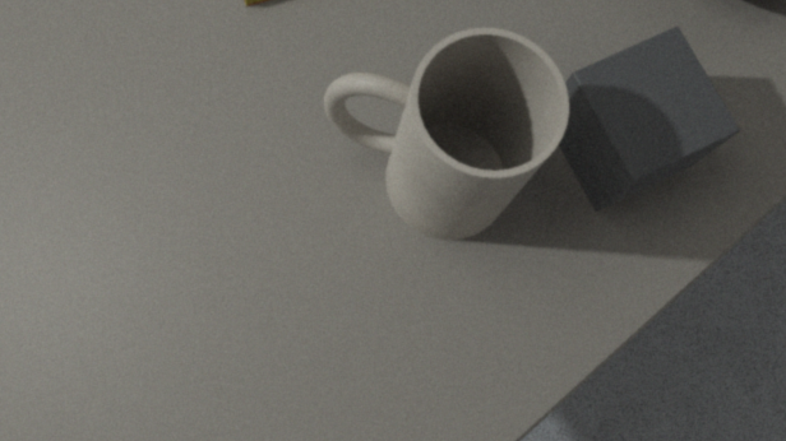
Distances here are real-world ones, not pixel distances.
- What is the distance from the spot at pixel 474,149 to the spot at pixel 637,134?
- 8.8 centimeters
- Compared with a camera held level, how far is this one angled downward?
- 75°
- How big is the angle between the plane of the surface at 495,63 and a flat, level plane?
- 90°
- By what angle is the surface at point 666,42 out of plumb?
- 90°
